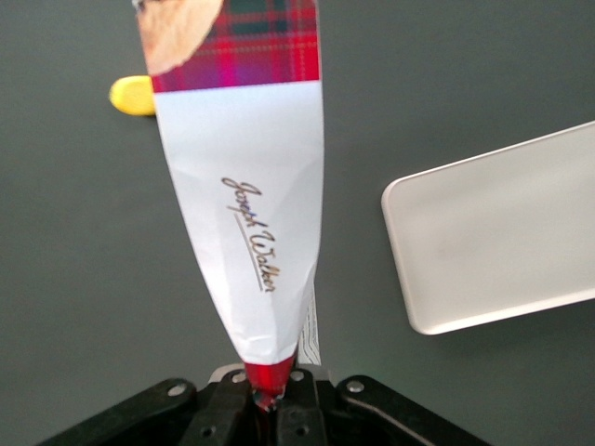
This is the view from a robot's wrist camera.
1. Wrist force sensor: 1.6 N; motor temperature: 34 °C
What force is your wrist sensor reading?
My wrist force sensor reads 1.6 N.
2. how far away is the spot at pixel (138, 400) from the camera in this shot
Give it in cm. Digits only.
10.4
3. Range to the spot at pixel (193, 92) (cm)? Digits only.
7.7
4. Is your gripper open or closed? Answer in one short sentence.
My gripper is closed on the end of something.
5. What's the distance to the spot seen at (251, 195) from the camera position (cm)? Digits only.
9.1
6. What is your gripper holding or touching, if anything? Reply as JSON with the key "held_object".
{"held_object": "snack wrapper"}
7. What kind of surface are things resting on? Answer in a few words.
A plain dark grey surface.
8. What's the z-distance of the spot at pixel (408, 45) from the camera (cm)? Digits only.
48.1
